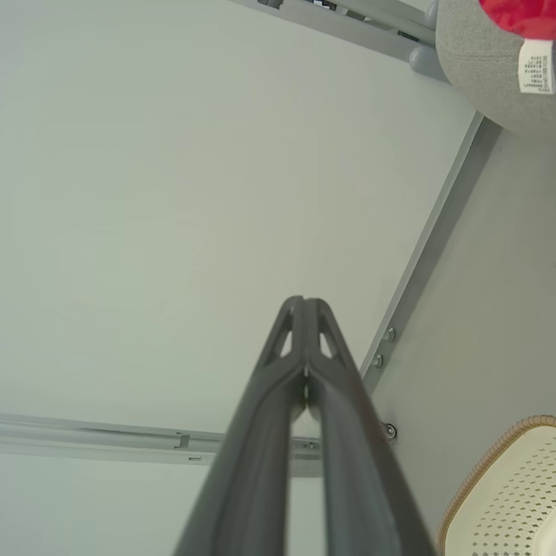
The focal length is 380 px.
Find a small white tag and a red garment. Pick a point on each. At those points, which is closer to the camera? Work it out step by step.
Small white tag: pixel (537, 83), depth ≈ 21.2 cm
Red garment: pixel (551, 20), depth ≈ 18.5 cm
Comparison: 18.5 < 21.2
Closer to the camera: red garment
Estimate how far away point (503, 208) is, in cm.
65.4
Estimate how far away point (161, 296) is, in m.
0.771
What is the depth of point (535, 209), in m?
0.585
